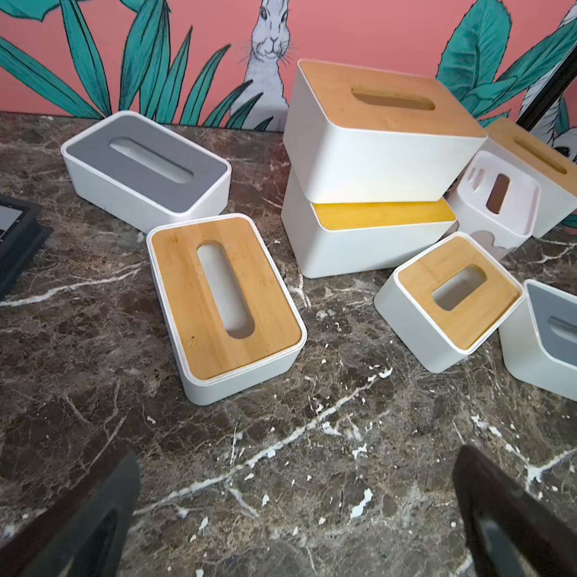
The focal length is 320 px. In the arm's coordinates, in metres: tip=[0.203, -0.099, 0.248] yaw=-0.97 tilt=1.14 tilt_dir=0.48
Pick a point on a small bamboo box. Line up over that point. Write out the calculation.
Small bamboo box: pixel (238, 331)
Where the gripper would land: (226, 519)
Offset right in the image ~ -0.009 m (as if seen from straight overhead; perspective puts the point's pixel right of the landing spot)
Offset up in the image ~ 0.141 m
Image right, in the arm's axes = (cos(yaw), sin(yaw)) = (cos(-0.97), sin(-0.97)) = (0.565, -0.825)
Image up, in the arm's axes = (-sin(yaw), cos(yaw)) = (0.825, 0.565)
Move = offset right * image right + offset up * image up = -0.009 * (0.565, -0.825) + 0.141 * (0.825, 0.565) = (0.111, 0.087) m
Target = tip + move = (0.203, -0.099) + (0.111, 0.087) = (0.314, -0.012) m
Distance to move = sqrt(0.111**2 + 0.087**2) = 0.141 m
Lined up already (within 0.02 m)? 0.141 >= 0.02, so no
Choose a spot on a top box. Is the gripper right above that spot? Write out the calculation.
Top box: pixel (382, 137)
Where the gripper would land: (226, 519)
Offset right in the image ~ 0.104 m
Offset up in the image ~ 0.281 m
Image right, in the arm's axes = (cos(yaw), sin(yaw)) = (cos(-0.97), sin(-0.97)) = (0.565, -0.825)
Image up, in the arm's axes = (-sin(yaw), cos(yaw)) = (0.825, 0.565)
Move = offset right * image right + offset up * image up = 0.104 * (0.565, -0.825) + 0.281 * (0.825, 0.565) = (0.291, 0.073) m
Target = tip + move = (0.203, -0.099) + (0.291, 0.073) = (0.494, -0.026) m
Distance to move = sqrt(0.291**2 + 0.073**2) = 0.300 m
Lined up (within 0.02 m)? 0.300 >= 0.02, so no
